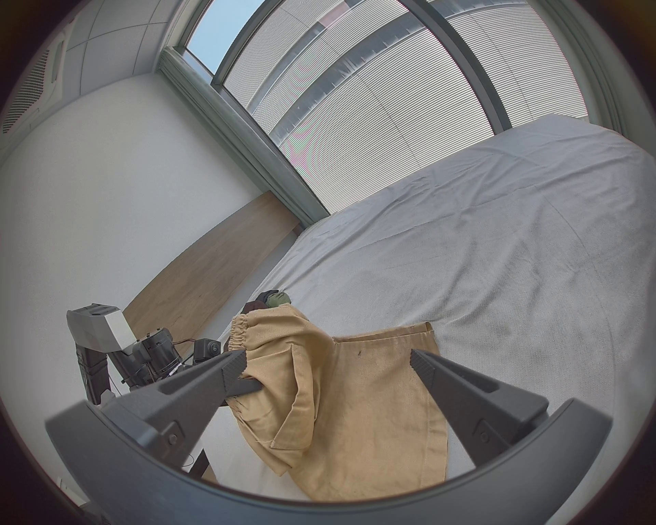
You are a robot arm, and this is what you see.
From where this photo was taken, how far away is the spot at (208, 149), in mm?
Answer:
1142 mm
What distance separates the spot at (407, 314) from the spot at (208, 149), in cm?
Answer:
175 cm
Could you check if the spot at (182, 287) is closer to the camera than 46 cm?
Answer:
No
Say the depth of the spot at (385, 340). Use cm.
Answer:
26 cm
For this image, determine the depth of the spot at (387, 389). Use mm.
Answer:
212 mm
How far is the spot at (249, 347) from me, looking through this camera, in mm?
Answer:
179 mm
